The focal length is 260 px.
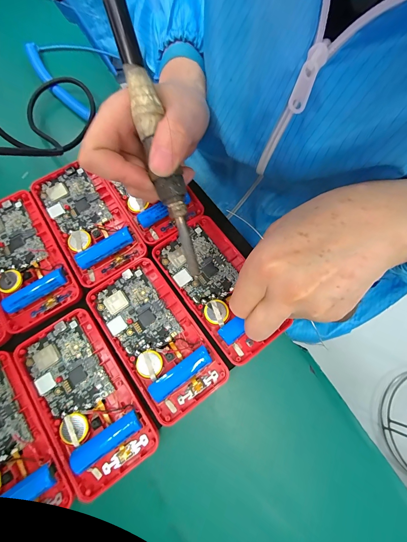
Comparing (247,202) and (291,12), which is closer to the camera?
(291,12)

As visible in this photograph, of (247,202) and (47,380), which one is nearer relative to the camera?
(47,380)

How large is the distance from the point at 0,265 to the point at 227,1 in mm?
259

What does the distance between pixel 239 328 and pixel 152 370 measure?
73 millimetres

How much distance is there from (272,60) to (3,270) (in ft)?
0.841

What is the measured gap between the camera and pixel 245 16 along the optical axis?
0.165m

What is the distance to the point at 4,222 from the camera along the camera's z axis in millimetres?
235

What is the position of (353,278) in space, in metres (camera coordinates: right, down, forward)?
(0.084, 0.004, 0.146)

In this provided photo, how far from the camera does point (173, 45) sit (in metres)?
0.231

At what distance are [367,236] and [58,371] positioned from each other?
9.01 inches

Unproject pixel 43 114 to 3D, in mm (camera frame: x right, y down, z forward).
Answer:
(-182, -178, 298)

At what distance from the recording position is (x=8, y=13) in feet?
1.388

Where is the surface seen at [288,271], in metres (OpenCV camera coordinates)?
(0.046, 0.000, 0.142)

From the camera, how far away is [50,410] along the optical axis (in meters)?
0.191

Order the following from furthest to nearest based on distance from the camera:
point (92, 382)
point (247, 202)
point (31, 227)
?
point (247, 202) → point (31, 227) → point (92, 382)

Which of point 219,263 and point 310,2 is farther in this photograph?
point 219,263

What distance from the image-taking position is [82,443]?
7.24 inches

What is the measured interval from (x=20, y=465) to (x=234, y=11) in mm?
335

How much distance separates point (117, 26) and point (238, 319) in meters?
0.202

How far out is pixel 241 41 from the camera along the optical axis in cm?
17.3

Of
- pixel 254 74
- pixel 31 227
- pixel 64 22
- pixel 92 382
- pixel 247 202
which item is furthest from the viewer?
pixel 64 22

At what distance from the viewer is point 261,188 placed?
307 millimetres

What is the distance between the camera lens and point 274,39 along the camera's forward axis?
0.515ft
